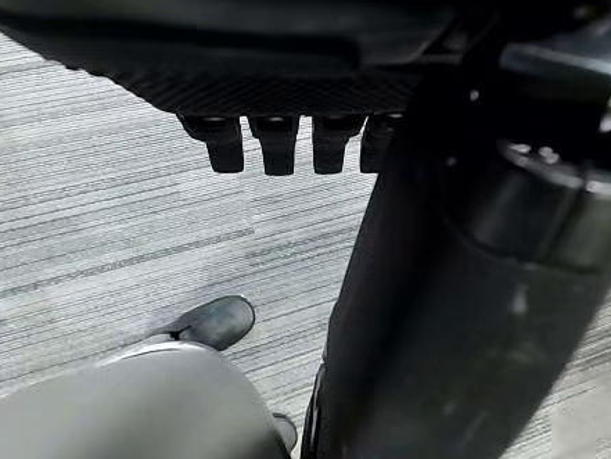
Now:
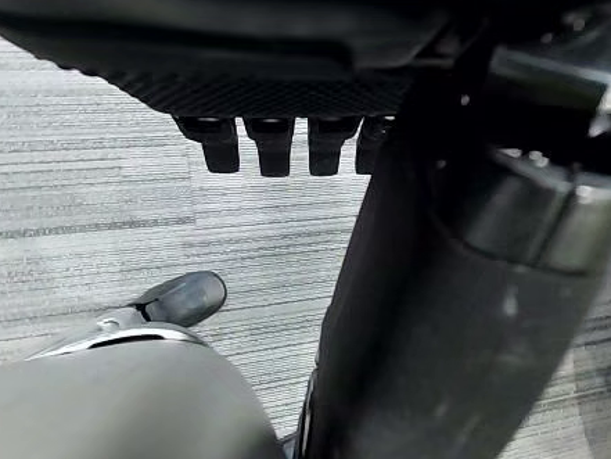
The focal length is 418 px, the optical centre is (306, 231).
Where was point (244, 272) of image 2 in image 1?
[308, 271]
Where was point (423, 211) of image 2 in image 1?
on the gripper
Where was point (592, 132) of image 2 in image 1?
on the gripper
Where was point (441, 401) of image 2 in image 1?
on the gripper
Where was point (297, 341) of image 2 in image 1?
hidden
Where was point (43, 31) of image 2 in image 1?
on the gripper
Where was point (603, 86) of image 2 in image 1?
on the gripper
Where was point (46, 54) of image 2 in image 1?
on the gripper
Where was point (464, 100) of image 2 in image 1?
on the gripper
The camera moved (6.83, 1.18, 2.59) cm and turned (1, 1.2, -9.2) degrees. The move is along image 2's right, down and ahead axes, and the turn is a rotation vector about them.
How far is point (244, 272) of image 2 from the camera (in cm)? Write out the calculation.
In image 1: (308, 271)
Lens distortion: small
Corrected for the turn = (308, 271) rotated by (-1, -1.2, 9.2) degrees = (292, 277)
Disparity in x = 292 - 244 = 48 px
Pixels from centre = 292 - 306 = -14 px
Depth = (focal length × move right - pixels from centre × move ahead) / disparity = (418 × 6.83 - (-14) × 2.59) / 48 = (2854.94 - (-36.26)) / 48 = 2891.2 / 48 = 60.2 cm
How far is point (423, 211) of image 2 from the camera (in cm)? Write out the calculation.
In image 1: it moves with the camera, so can't triangulate
Depth by eye ≈ 5.5 cm
